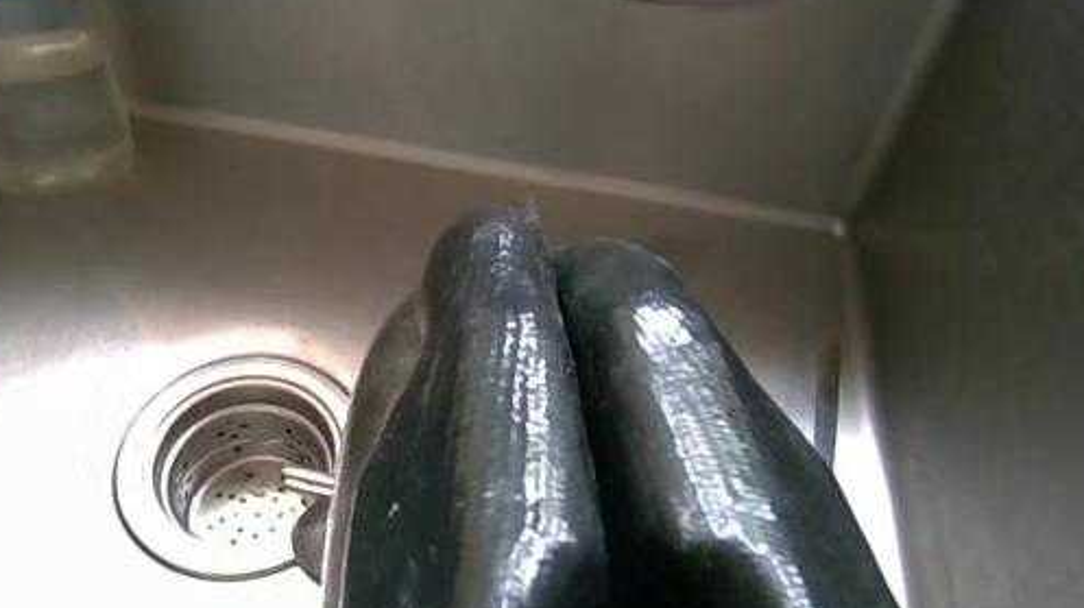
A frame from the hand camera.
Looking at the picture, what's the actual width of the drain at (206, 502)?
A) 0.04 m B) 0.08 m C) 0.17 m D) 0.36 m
B) 0.08 m
